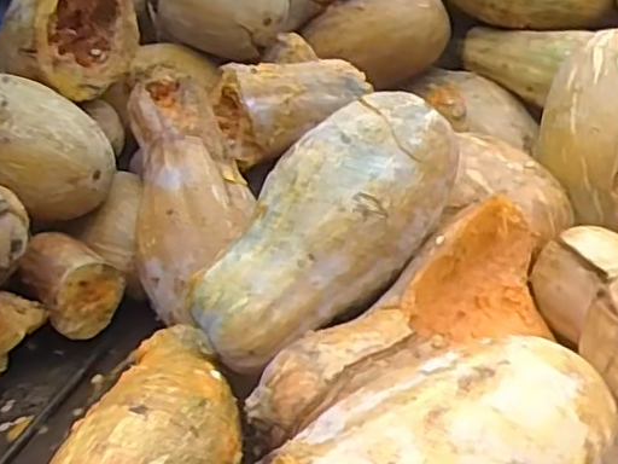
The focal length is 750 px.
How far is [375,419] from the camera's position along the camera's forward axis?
37.4 cm

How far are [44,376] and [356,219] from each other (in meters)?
0.336

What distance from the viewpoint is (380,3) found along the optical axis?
975 millimetres

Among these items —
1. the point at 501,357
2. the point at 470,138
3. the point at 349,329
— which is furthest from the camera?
the point at 470,138

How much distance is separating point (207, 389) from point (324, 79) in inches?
17.41

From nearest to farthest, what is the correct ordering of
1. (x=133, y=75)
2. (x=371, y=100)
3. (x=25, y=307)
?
(x=371, y=100), (x=25, y=307), (x=133, y=75)

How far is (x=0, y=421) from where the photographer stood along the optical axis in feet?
2.052

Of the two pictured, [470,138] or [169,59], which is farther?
[169,59]

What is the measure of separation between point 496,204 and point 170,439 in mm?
320

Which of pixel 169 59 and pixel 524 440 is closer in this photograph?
pixel 524 440

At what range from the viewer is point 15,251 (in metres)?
0.566

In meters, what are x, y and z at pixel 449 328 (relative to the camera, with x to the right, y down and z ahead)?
(0.119, 0.081, 0.646)

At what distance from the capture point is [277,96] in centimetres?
79.8

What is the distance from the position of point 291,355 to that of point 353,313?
0.263 feet

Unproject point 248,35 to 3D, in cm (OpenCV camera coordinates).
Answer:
(-7.2, -23.2, 88.8)

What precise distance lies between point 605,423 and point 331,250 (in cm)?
20.9

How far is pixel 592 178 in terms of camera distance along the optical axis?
2.443 feet

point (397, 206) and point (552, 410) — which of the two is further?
point (397, 206)

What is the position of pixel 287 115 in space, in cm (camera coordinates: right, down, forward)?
(-2.3, -12.5, 80.5)

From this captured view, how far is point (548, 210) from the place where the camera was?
0.702 m

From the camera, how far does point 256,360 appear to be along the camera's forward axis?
1.776 feet

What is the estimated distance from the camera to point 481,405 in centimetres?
38.3

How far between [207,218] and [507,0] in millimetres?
548
